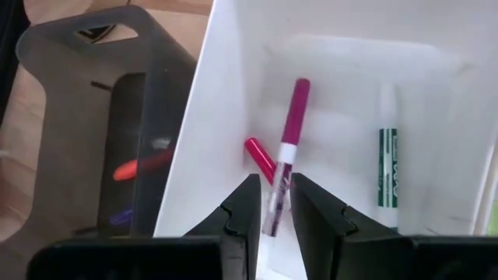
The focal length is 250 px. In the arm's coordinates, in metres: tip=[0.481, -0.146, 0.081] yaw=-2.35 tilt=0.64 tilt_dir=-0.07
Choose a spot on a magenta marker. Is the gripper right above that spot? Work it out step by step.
Magenta marker: pixel (287, 147)
Where the gripper would land: (315, 178)
Error right in the picture ≈ -0.015 m
Error up in the picture ≈ 0.021 m
Picture right, in the arm's axes = (cos(yaw), sin(yaw)) = (cos(-2.35), sin(-2.35)) = (-0.703, -0.711)
Picture up, in the arm's axes = (-sin(yaw), cos(yaw)) = (0.711, -0.703)
Move = error right · picture right + error up · picture up = -0.015 · (-0.703, -0.711) + 0.021 · (0.711, -0.703) = (0.025, -0.004) m
New position = tip + move = (0.481, -0.146) + (0.025, -0.004) = (0.506, -0.150) m
Length of the move = √(0.025² + (-0.004)²) = 0.025 m
Lined up (within 0.02 m)? 0.025 ≥ 0.02, so no
